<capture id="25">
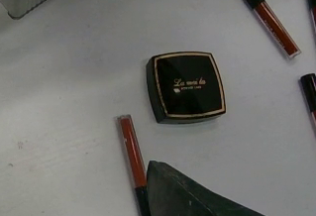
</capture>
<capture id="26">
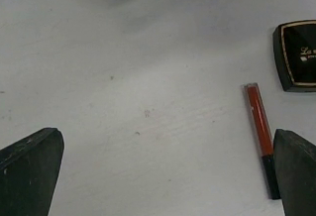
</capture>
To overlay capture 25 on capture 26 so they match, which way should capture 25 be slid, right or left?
Right

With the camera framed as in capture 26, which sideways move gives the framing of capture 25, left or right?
Right

